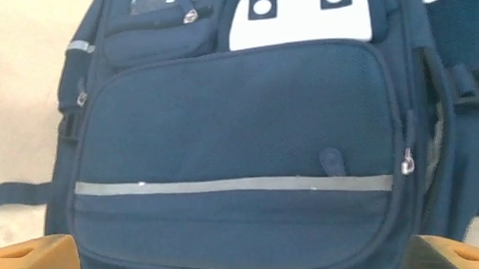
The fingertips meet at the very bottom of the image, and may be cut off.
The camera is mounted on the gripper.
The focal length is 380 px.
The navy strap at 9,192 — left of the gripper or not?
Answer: yes
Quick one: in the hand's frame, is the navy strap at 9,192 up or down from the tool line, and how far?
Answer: 17.4 centimetres down
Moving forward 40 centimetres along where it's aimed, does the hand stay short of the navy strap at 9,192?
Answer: no
